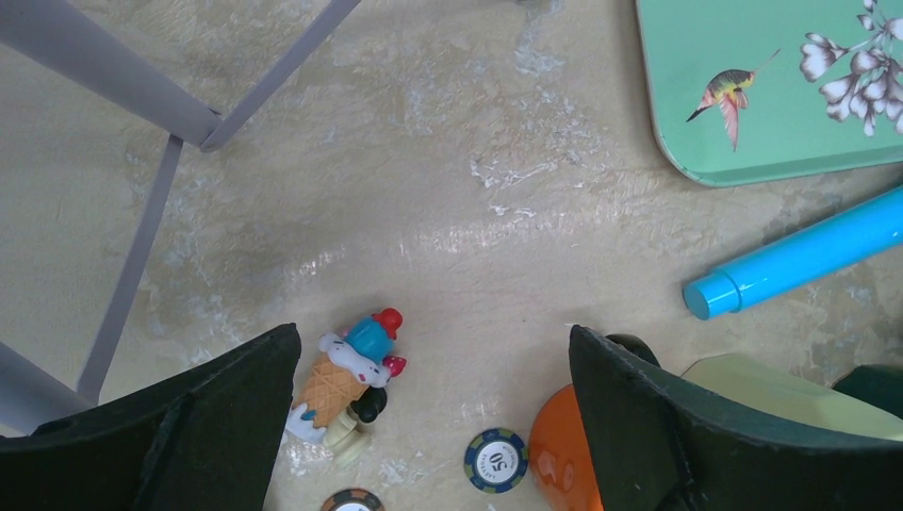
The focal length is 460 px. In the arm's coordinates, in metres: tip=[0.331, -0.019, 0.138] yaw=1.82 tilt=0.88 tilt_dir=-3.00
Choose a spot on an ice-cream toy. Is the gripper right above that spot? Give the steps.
Ice-cream toy: pixel (349, 372)
Going straight down, the gripper lands at: (415, 306)
Error right in the picture ≈ -0.035 m
Error up in the picture ≈ -0.030 m
Picture right, in the arm's axes = (cos(yaw), sin(yaw)) = (cos(1.82), sin(1.82)) = (-0.247, 0.969)
Picture up, in the arm's axes = (-sin(yaw), cos(yaw)) = (-0.969, -0.247)
Move = error right · picture right + error up · picture up = -0.035 · (-0.247, 0.969) + (-0.030) · (-0.969, -0.247) = (0.038, -0.027) m
Target = tip + move = (0.331, -0.019) + (0.038, -0.027) = (0.369, -0.046) m
Distance to move = √(0.038² + (-0.027)²) = 0.047 m
Lined up (within 0.02 m)? 0.047 ≥ 0.02, so no
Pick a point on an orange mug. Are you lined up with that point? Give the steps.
Orange mug: pixel (562, 471)
Going straight down, the gripper lands at: (415, 306)
Error right in the picture ≈ 0.077 m
Error up in the picture ≈ -0.086 m
Picture right, in the arm's axes = (cos(yaw), sin(yaw)) = (cos(1.82), sin(1.82)) = (-0.247, 0.969)
Picture up, in the arm's axes = (-sin(yaw), cos(yaw)) = (-0.969, -0.247)
Move = error right · picture right + error up · picture up = 0.077 · (-0.247, 0.969) + (-0.086) · (-0.969, -0.247) = (0.064, 0.096) m
Target = tip + move = (0.331, -0.019) + (0.064, 0.096) = (0.395, 0.077) m
Distance to move = √(0.064² + 0.096²) = 0.115 m
Lined up (within 0.02 m)? 0.115 ≥ 0.02, so no
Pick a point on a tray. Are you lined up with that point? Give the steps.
Tray: pixel (775, 73)
Going straight down, the gripper lands at: (415, 306)
Error right in the picture ≈ 0.241 m
Error up in the picture ≈ 0.154 m
Picture right, in the arm's axes = (cos(yaw), sin(yaw)) = (cos(1.82), sin(1.82)) = (-0.247, 0.969)
Picture up, in the arm's axes = (-sin(yaw), cos(yaw)) = (-0.969, -0.247)
Move = error right · picture right + error up · picture up = 0.241 · (-0.247, 0.969) + 0.154 · (-0.969, -0.247) = (-0.209, 0.195) m
Target = tip + move = (0.331, -0.019) + (-0.209, 0.195) = (0.122, 0.176) m
Distance to move = √((-0.209)² + 0.195²) = 0.286 m
Lined up (within 0.02 m)? 0.286 ≥ 0.02, so no
